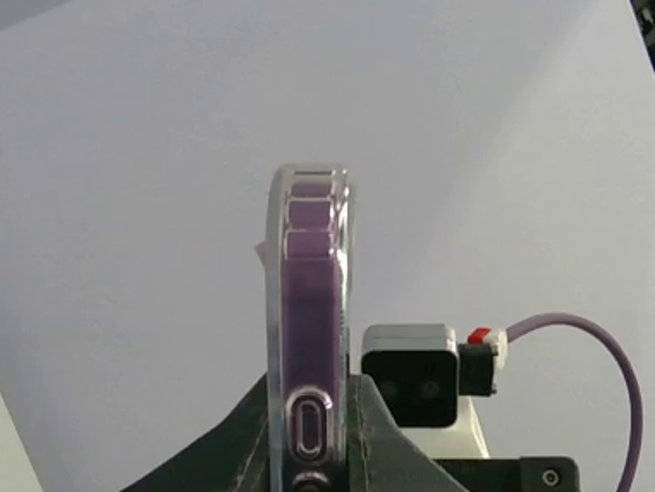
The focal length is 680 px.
Query: Along the viewing direction, how far away is the phone at <310, 319>?
Result: 98 mm
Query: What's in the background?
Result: A plain, pale surface
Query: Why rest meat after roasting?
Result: Resting lets the juices settle so that less is lost when the meat is cut.
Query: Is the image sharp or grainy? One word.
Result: Grainy
Query: Estimate the camera's range to the surface at <66, 281>.
Result: 837 mm
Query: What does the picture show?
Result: A robot gripper holds a purple phone-like object in a clear case, seen edge-on, with a small camera-like module and a purple cable to the right.
